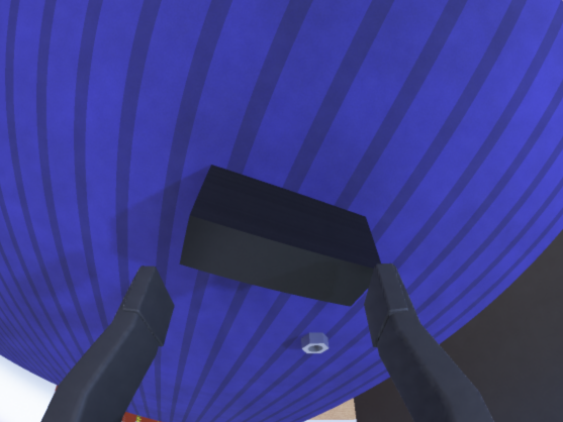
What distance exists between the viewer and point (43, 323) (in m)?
0.248

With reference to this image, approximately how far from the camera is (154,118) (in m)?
0.114

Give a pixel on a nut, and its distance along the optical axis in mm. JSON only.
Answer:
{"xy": [314, 340], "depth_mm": 211}

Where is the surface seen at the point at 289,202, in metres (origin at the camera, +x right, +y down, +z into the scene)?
(0.004, -0.004, 0.128)

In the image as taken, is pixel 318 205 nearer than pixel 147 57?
No

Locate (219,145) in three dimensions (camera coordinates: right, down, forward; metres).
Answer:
(-0.027, -0.028, 0.122)

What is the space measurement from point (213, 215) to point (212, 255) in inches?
0.69

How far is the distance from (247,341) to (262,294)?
7.2 centimetres

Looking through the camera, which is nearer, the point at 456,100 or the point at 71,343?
the point at 456,100

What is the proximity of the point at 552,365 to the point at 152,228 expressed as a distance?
0.581m

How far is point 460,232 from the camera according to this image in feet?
0.499

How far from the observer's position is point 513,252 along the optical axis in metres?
0.165

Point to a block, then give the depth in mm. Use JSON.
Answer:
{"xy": [278, 239], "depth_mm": 106}

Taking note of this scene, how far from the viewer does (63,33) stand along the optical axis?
0.086 meters

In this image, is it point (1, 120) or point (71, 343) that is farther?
point (71, 343)

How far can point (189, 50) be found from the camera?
9.7cm

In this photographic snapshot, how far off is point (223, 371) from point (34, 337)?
299 mm

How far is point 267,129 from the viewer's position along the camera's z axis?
4.64 inches

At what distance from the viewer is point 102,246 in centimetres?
16.2
